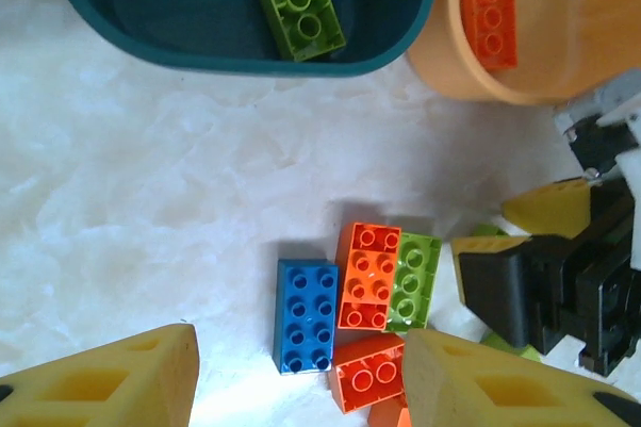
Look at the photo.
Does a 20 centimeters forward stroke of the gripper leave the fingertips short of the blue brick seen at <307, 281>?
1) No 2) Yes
1) No
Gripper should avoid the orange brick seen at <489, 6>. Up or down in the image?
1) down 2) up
1) down
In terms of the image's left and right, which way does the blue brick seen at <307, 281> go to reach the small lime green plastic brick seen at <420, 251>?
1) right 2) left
1) right
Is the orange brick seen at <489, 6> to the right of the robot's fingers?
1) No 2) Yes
2) Yes
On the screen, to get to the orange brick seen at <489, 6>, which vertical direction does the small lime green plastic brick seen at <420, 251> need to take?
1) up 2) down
1) up
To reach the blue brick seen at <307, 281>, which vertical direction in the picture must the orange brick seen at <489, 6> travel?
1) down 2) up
1) down
